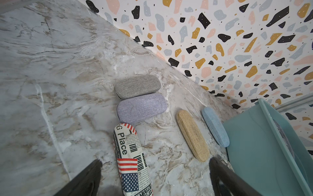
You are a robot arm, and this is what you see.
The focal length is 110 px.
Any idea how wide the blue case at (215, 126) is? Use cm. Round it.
5
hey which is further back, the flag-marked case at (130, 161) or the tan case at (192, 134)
tan case
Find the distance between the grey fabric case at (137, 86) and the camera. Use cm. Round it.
31
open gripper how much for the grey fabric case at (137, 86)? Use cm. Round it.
6
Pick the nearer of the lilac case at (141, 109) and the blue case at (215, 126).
lilac case
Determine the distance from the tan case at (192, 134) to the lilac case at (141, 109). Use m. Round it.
0.18
